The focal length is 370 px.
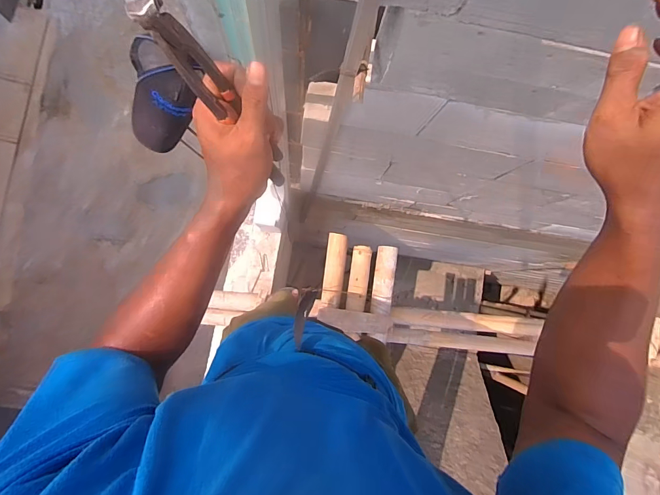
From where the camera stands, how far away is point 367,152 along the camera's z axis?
3.718 feet

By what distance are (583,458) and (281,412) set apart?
26.8 cm

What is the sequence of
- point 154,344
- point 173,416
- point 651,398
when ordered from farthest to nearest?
1. point 651,398
2. point 154,344
3. point 173,416

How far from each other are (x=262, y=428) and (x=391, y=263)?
1.28 meters

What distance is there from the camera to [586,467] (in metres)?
0.32

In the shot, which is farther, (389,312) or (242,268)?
(242,268)

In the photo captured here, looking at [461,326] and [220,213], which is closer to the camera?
[220,213]

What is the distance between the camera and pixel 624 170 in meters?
0.28

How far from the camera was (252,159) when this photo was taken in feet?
1.12

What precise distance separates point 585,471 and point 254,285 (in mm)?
1455

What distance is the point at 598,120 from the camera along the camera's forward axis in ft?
0.94

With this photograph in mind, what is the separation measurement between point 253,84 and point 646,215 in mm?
336

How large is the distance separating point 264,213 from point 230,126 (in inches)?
47.30

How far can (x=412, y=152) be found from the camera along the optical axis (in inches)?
41.76

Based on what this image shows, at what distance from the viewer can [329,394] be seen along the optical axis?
1.284ft

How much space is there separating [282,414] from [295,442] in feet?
0.11

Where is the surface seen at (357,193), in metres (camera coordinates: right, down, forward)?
(0.120, -0.238, 1.640)

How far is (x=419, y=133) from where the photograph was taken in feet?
3.04

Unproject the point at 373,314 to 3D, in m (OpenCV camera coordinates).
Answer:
(0.177, 0.274, 1.515)

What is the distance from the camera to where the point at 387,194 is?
61.48 inches

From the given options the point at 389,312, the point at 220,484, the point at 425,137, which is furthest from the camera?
the point at 389,312

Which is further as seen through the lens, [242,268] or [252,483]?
[242,268]

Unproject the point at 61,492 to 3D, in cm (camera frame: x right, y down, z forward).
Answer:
(-14.8, 13.5, 20.5)
